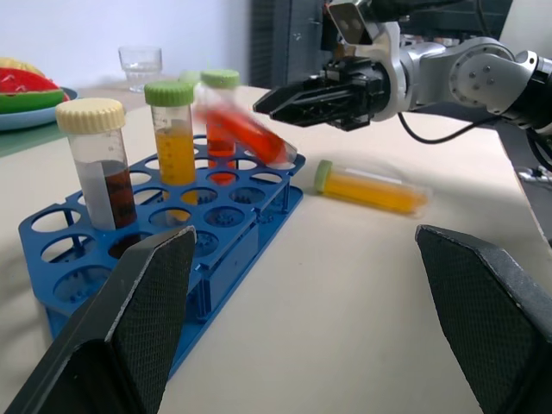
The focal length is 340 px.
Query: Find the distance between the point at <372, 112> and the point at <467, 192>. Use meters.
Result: 0.169 meters
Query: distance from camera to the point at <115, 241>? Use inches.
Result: 8.3 inches
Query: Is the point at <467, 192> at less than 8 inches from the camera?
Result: No
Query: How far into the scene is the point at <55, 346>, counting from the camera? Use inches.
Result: 2.2 inches
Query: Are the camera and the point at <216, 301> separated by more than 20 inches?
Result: No
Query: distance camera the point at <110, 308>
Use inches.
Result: 2.4 inches
